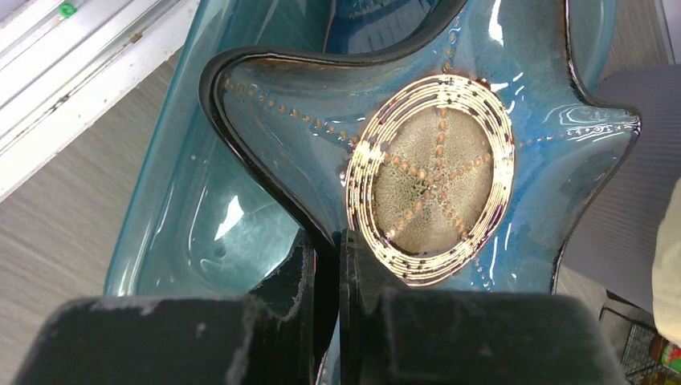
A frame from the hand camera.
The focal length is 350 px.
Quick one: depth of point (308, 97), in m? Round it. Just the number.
0.13
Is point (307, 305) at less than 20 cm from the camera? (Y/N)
Y
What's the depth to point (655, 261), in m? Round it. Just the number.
0.23
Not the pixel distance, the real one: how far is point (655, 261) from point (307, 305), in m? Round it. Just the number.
0.27
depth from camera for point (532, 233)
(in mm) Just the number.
192
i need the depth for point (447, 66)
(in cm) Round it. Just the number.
15
